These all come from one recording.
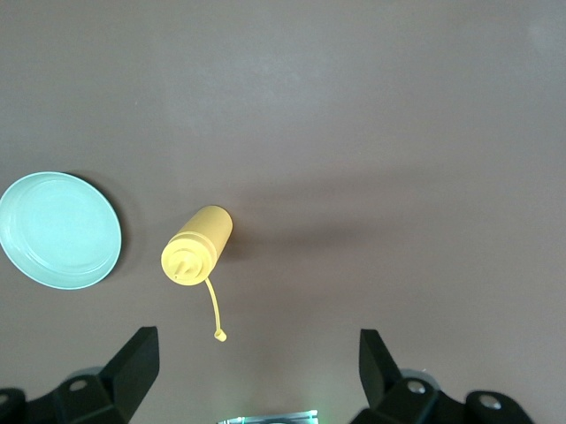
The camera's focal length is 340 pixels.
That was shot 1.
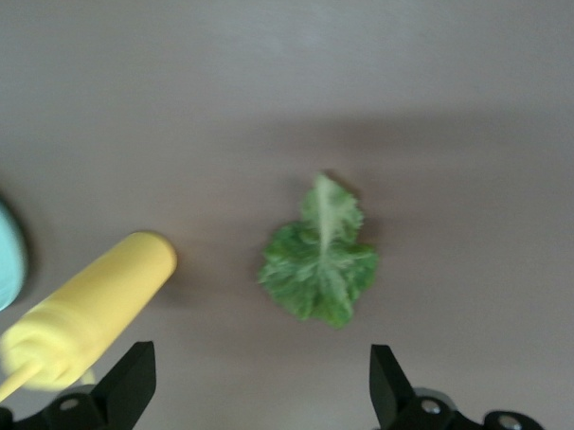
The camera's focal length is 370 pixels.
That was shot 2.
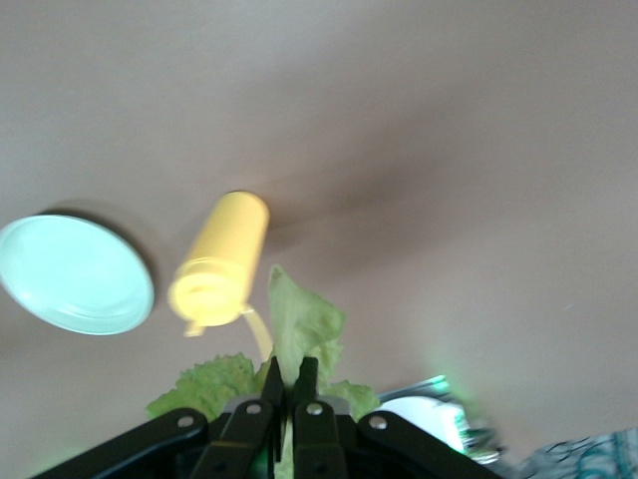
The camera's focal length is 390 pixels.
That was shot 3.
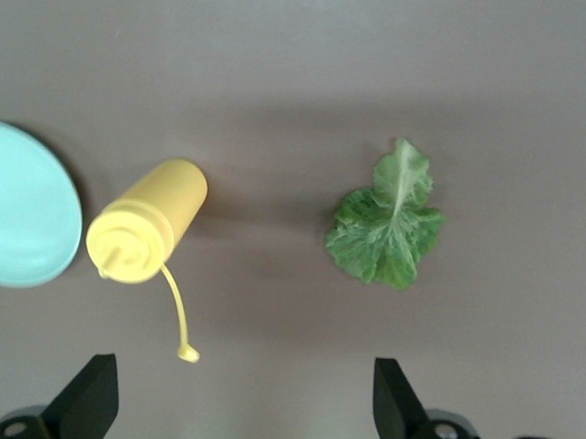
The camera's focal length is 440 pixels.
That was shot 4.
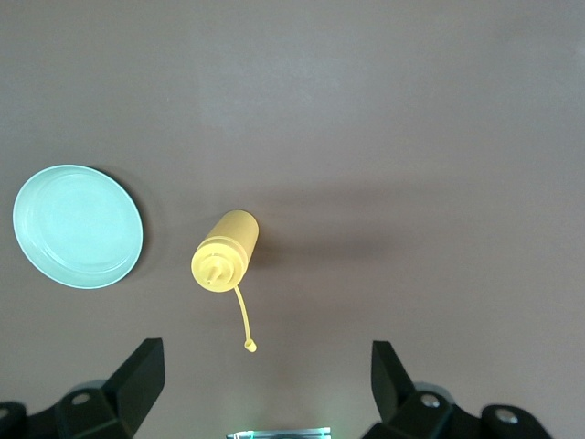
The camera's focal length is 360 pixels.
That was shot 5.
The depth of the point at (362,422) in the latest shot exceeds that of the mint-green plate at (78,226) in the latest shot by 4.1 in.
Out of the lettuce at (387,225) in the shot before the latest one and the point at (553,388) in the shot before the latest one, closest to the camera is the lettuce at (387,225) in the shot before the latest one.
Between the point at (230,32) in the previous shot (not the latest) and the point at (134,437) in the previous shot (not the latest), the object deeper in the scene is the point at (134,437) in the previous shot (not the latest).
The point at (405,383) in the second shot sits 4.6 in from the camera.
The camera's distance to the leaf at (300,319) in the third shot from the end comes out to 6.0 in.
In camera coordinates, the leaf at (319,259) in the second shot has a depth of 14.5 in.
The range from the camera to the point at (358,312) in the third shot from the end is 22.3 in.
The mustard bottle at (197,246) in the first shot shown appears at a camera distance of 16.1 in.
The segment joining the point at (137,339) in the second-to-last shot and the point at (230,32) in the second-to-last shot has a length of 15.8 in.
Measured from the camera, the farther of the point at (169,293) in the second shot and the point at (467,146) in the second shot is the point at (169,293) in the second shot.
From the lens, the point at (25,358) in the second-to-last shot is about 23.5 in away.
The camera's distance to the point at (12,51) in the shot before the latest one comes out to 17.3 in.
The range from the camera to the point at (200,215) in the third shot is 19.0 in.
